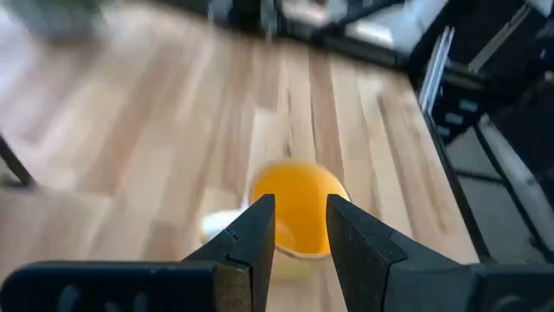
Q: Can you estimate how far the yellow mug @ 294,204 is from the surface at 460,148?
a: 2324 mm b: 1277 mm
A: a
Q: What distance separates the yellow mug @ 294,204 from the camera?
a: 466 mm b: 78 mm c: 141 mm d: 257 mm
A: d
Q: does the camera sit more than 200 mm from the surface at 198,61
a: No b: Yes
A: b
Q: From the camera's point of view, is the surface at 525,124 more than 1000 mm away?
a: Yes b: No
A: a
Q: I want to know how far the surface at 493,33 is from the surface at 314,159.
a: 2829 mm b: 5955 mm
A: a
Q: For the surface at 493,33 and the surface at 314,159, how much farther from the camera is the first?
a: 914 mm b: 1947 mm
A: b
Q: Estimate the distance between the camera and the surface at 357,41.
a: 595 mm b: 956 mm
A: a
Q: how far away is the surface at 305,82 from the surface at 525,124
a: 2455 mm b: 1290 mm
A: a
